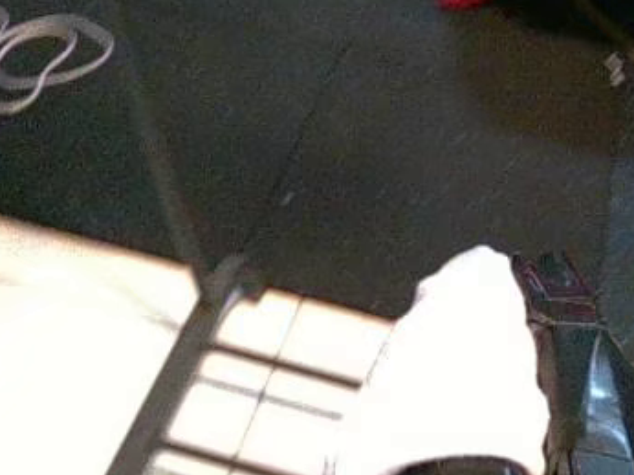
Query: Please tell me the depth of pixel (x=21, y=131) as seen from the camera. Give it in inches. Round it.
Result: In camera coordinates, pixel (x=21, y=131) has a depth of 44 in.
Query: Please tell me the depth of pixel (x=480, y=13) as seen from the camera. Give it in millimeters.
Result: From where the picture was taken, pixel (x=480, y=13) is about 1259 mm away.
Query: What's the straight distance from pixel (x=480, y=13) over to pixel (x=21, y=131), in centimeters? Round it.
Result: The real-world distance between pixel (x=480, y=13) and pixel (x=21, y=131) is approximately 76 cm.
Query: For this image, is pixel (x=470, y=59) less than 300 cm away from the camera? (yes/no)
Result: Yes.
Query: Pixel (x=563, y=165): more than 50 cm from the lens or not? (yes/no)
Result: Yes.
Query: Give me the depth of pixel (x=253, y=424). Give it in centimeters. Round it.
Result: The estimated depth of pixel (x=253, y=424) from the camera is 88 cm.
